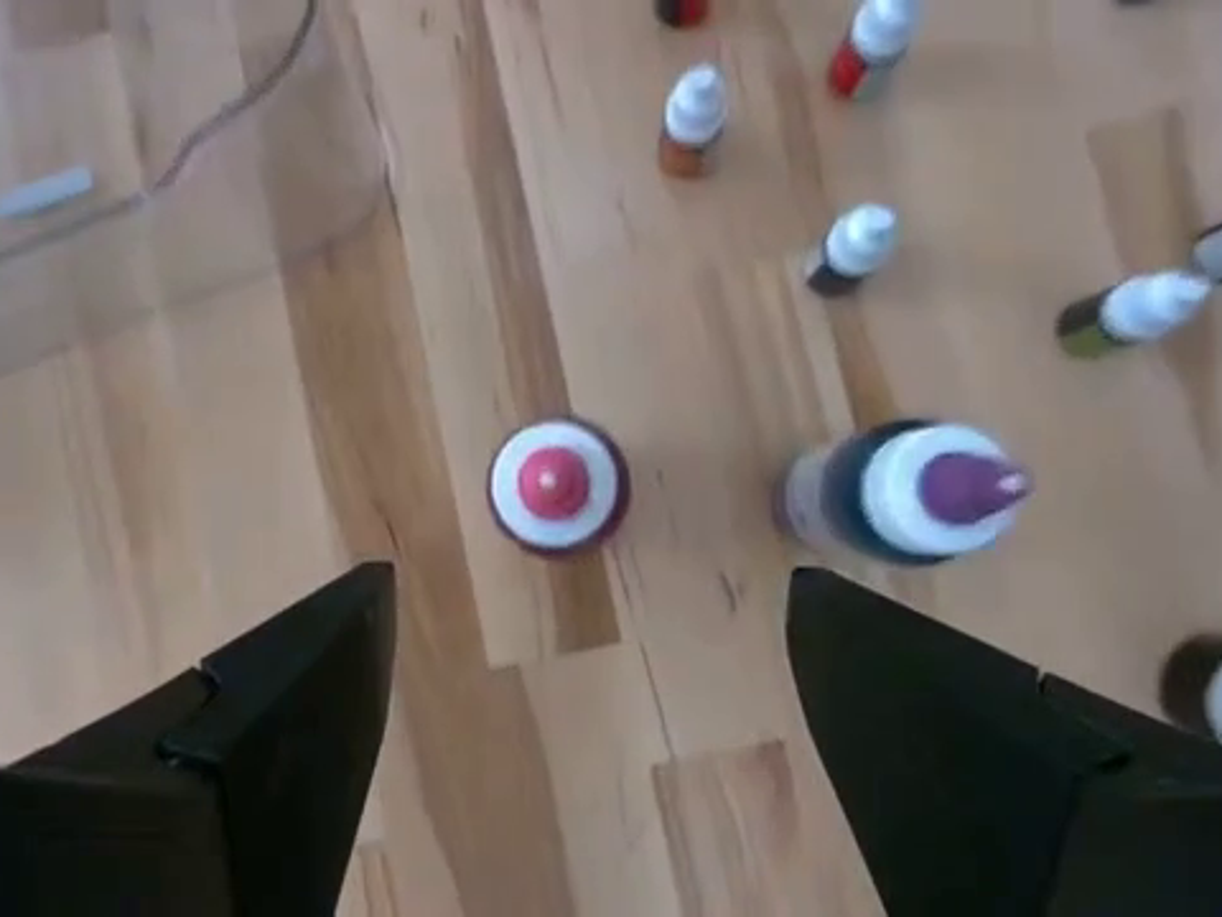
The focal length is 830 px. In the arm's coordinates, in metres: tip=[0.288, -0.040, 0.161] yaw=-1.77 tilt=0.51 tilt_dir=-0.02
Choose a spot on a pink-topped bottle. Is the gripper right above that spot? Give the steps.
Pink-topped bottle: at (558, 485)
Where the gripper would land: (618, 600)
Error right in the picture ≈ -0.011 m
Error up in the picture ≈ 0.024 m
Picture right, in the arm's axes = (cos(yaw), sin(yaw)) = (cos(-1.77), sin(-1.77)) = (-0.198, -0.980)
Picture up, in the arm's axes = (-sin(yaw), cos(yaw)) = (0.980, -0.198)
Move = error right × picture right + error up × picture up = -0.011 × (-0.198, -0.980) + 0.024 × (0.980, -0.198) = (0.026, 0.006) m
Target = tip + move = (0.288, -0.040) + (0.026, 0.006) = (0.314, -0.034) m
Length of the move = √(0.026² + 0.006²) = 0.027 m
Lined up (within 0.02 m)? 0.027 ≥ 0.02, so no
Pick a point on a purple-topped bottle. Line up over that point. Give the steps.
Purple-topped bottle: at (910, 490)
Where the gripper would land: (618, 600)
Error right in the picture ≈ 0.062 m
Error up in the picture ≈ 0.023 m
Picture right, in the arm's axes = (cos(yaw), sin(yaw)) = (cos(-1.77), sin(-1.77)) = (-0.198, -0.980)
Picture up, in the arm's axes = (-sin(yaw), cos(yaw)) = (0.980, -0.198)
Move = error right × picture right + error up × picture up = 0.062 × (-0.198, -0.980) + 0.023 × (0.980, -0.198) = (0.010, -0.065) m
Target = tip + move = (0.288, -0.040) + (0.010, -0.065) = (0.298, -0.105) m
Length of the move = √(0.010² + (-0.065)²) = 0.066 m
Lined up before moving (within 0.02 m)? 0.066 ≥ 0.02, so no
